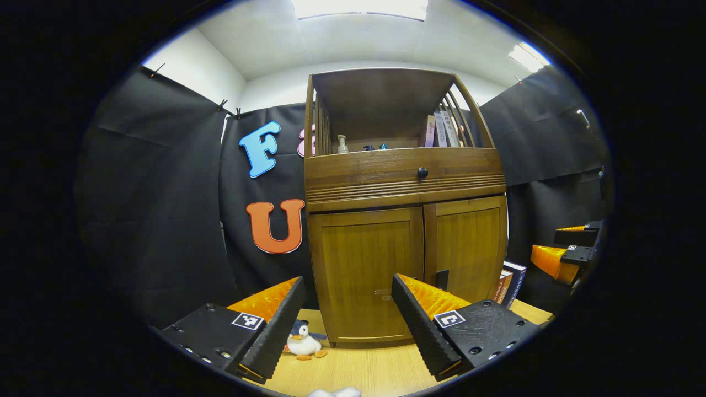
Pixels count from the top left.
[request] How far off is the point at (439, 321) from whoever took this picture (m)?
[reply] 0.061 m
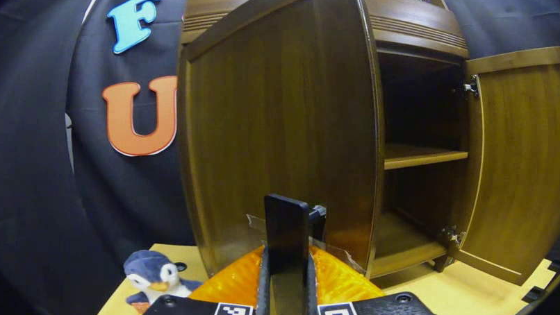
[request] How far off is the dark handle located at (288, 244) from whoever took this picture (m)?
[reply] 0.117 m
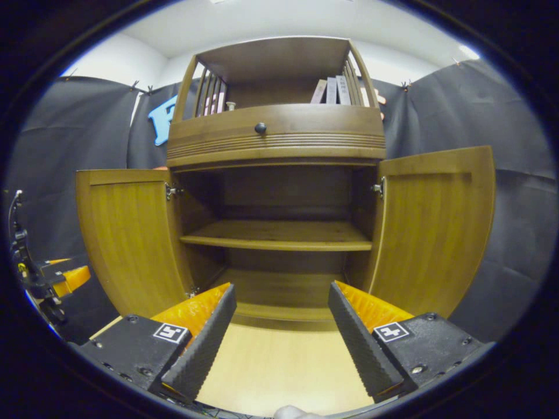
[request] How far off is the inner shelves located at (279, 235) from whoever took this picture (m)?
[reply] 0.529 m
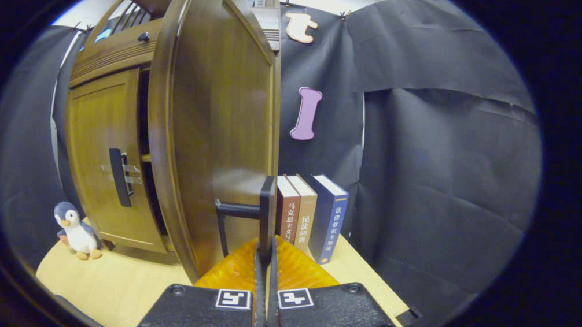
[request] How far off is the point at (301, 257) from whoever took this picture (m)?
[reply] 0.107 m
